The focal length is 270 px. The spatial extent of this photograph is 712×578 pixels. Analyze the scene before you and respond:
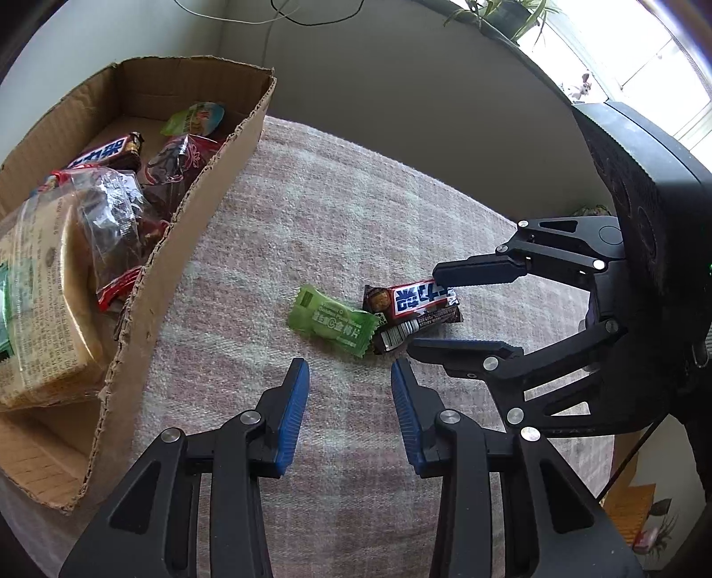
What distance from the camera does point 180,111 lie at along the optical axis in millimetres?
153

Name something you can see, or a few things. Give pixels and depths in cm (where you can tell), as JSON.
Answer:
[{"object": "plant", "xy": [503, 14]}, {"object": "grey wall", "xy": [400, 89], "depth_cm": 45.4}, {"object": "bread pack", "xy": [40, 289]}, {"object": "bar", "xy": [413, 306], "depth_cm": 16.2}, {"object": "cardboard box", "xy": [187, 208], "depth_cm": 8.6}]

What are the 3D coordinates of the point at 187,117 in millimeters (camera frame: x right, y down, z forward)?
(-119, -131, 142)

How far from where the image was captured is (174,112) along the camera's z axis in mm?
153

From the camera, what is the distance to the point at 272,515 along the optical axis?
0.339 feet

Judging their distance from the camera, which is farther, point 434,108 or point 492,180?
point 492,180

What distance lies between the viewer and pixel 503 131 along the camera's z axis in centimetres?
50.0

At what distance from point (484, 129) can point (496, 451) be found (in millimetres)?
689

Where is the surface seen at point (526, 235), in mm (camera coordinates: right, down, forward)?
(111, -38, 145)

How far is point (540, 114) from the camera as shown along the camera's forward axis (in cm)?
42.4

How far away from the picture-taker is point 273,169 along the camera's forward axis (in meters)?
0.182

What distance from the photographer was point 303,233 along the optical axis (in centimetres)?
17.3

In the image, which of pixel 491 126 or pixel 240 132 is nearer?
pixel 240 132

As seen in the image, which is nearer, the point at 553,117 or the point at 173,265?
the point at 173,265

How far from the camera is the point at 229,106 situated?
0.156 meters

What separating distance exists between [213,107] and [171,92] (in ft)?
0.158

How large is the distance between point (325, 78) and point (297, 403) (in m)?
0.605

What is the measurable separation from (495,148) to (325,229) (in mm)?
630
